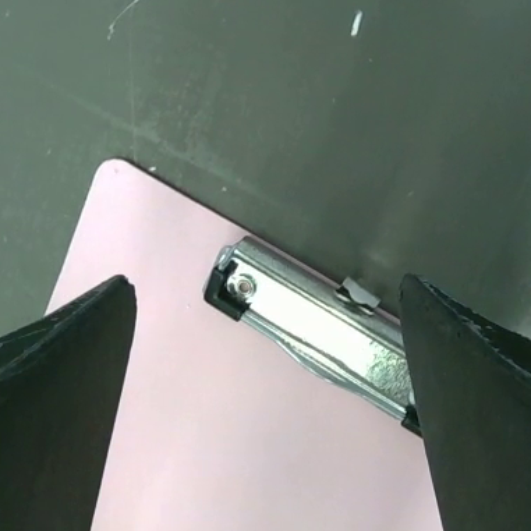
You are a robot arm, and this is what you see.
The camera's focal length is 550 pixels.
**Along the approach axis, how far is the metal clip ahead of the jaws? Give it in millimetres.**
11mm

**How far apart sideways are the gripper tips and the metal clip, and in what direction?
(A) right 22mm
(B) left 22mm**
A

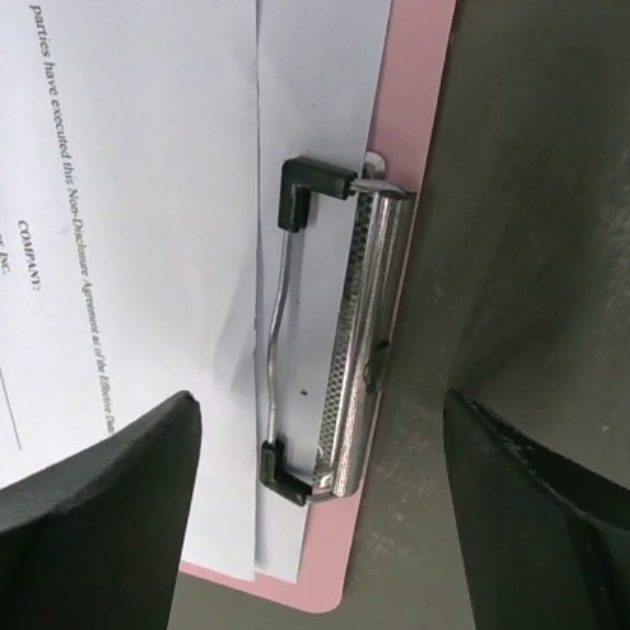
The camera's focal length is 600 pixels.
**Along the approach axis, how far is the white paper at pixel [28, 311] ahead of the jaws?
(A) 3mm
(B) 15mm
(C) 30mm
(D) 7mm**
C

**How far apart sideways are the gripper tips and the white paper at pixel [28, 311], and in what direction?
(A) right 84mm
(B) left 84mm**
B

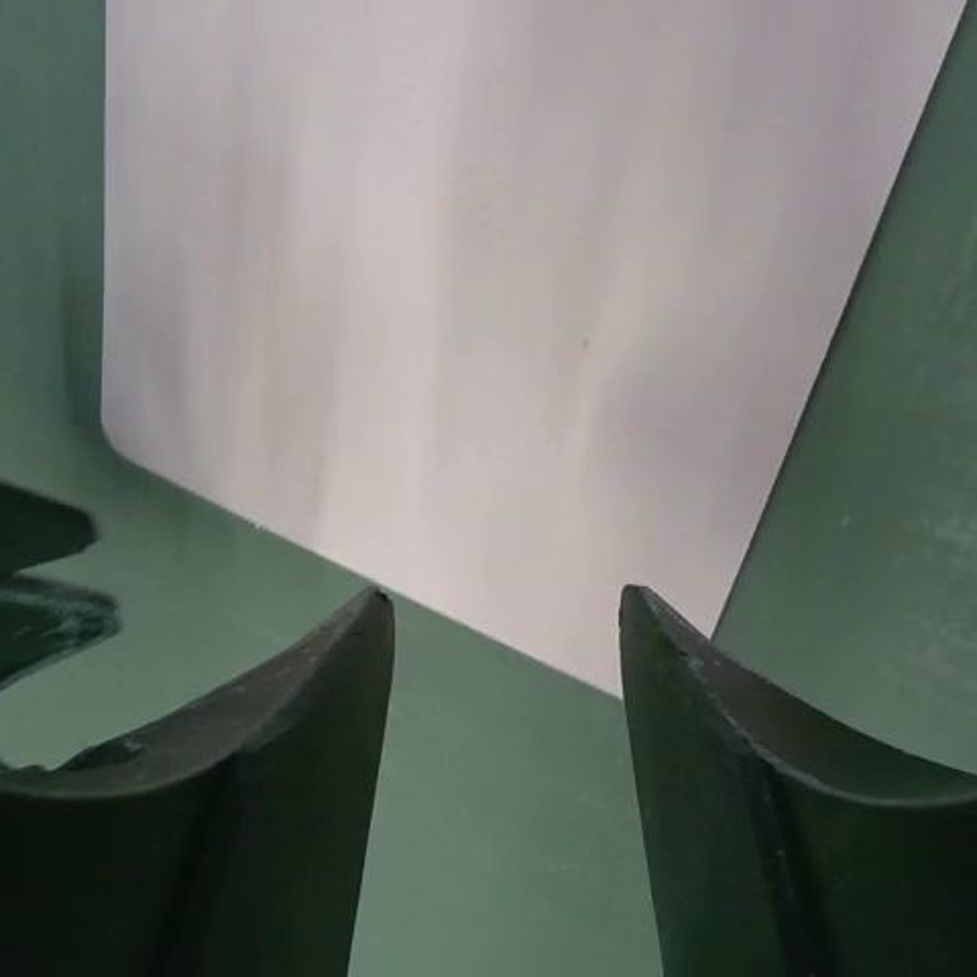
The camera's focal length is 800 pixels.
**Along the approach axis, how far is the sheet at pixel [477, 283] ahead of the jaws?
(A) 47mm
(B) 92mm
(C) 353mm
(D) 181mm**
B

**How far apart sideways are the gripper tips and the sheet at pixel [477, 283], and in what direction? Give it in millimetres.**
left 8mm

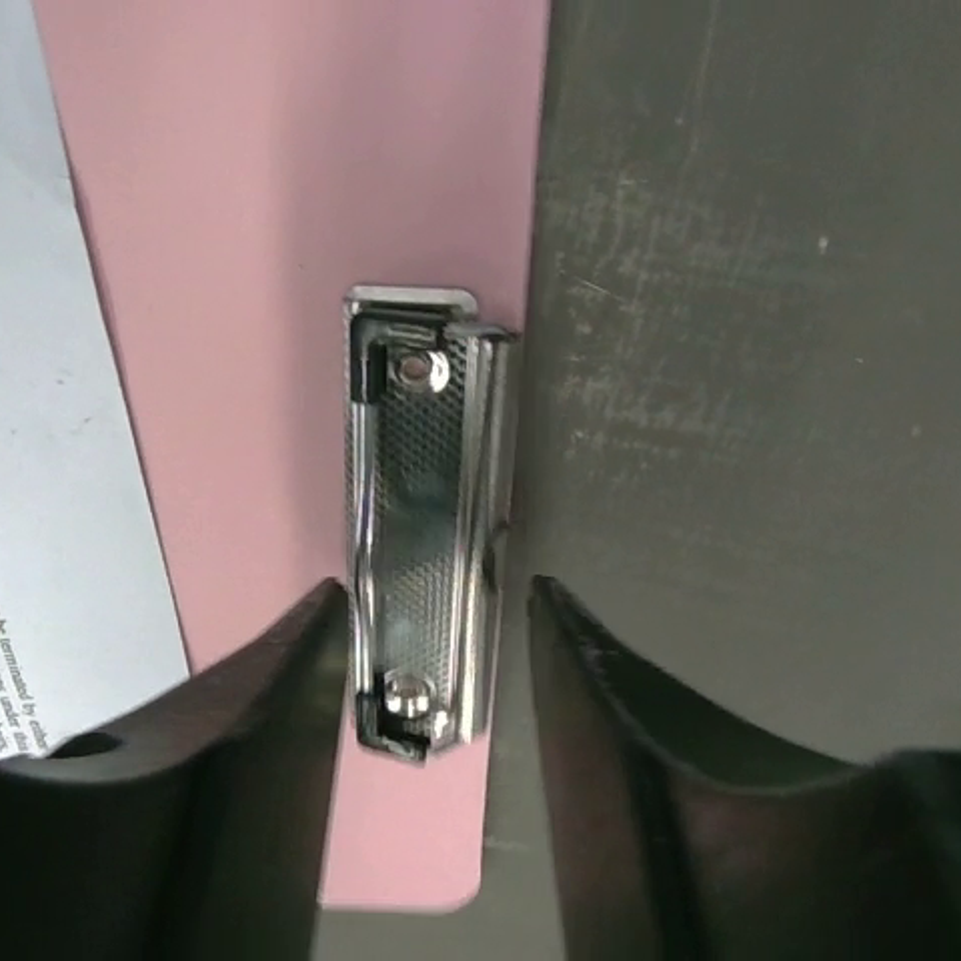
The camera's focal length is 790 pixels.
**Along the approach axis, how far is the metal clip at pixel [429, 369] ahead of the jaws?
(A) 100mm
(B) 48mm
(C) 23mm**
C

